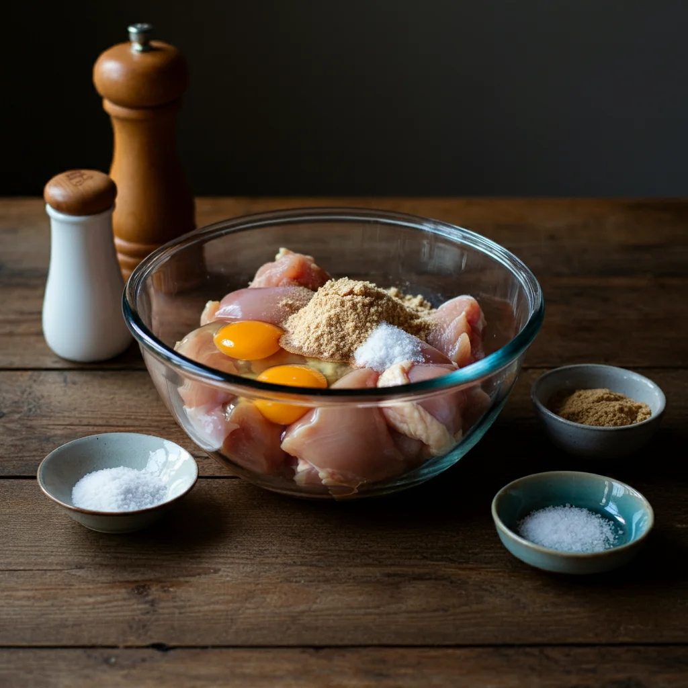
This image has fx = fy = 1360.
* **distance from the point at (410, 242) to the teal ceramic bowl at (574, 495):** 23.8cm
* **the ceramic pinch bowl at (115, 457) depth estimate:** 76.5cm
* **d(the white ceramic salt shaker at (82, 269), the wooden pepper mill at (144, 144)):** 14.2cm
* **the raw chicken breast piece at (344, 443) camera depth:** 69.6cm
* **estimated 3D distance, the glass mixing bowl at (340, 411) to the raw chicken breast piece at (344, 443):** 1.7cm
